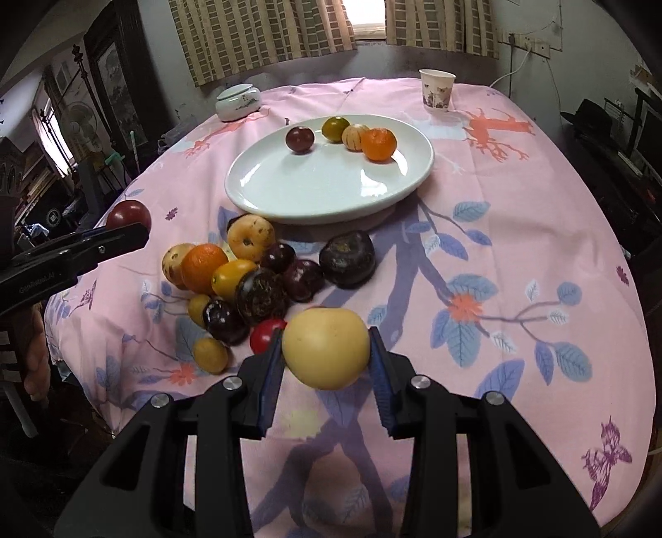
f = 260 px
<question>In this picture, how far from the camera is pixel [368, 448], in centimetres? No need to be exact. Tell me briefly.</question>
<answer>About 12 centimetres from the camera.</answer>
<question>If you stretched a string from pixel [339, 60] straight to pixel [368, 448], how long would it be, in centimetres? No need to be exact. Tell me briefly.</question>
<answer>Roughly 134 centimetres in a straight line.</answer>
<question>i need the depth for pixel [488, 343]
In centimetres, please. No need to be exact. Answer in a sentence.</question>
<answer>Its depth is about 15 centimetres.</answer>
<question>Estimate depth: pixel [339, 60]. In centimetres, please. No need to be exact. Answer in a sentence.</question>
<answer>Its depth is about 89 centimetres.</answer>
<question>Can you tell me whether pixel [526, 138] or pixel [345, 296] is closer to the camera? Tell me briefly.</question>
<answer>Pixel [345, 296].</answer>
